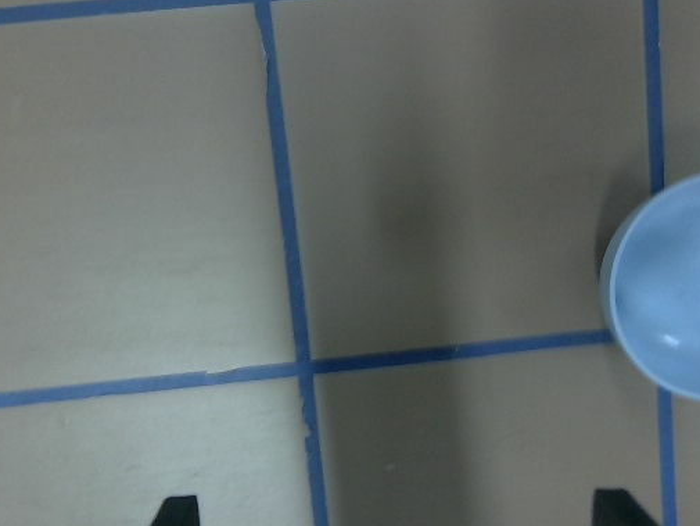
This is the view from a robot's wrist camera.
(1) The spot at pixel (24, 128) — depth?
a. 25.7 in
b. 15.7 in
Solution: b
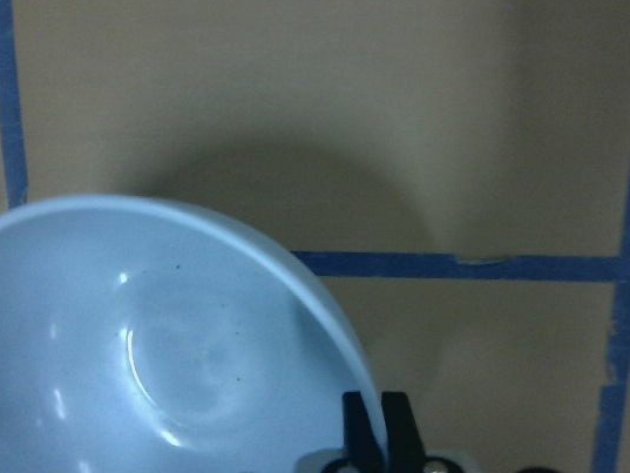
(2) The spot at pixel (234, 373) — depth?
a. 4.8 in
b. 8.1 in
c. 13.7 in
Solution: b
